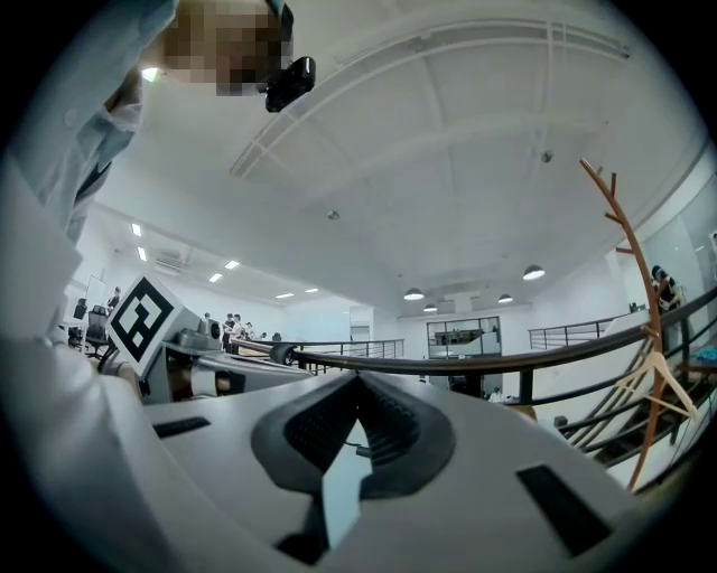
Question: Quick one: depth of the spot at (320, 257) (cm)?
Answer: The depth is 385.3cm.

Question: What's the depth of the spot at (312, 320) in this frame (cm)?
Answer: Maybe 634.2cm.

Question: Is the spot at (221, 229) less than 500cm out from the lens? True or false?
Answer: true

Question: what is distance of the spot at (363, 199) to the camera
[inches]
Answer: 129.1in from the camera.

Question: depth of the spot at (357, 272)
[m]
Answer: 4.967m from the camera.

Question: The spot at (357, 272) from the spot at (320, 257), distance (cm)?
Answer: They're about 142.1cm apart.

